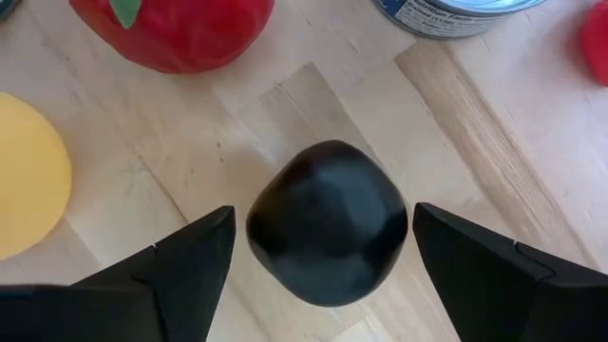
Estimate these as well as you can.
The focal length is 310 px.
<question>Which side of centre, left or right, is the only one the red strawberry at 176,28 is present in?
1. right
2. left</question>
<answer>2</answer>
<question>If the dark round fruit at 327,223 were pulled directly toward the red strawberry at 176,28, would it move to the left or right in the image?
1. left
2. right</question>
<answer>1</answer>
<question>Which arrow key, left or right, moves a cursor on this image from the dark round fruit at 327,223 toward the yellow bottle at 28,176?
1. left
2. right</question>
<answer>1</answer>
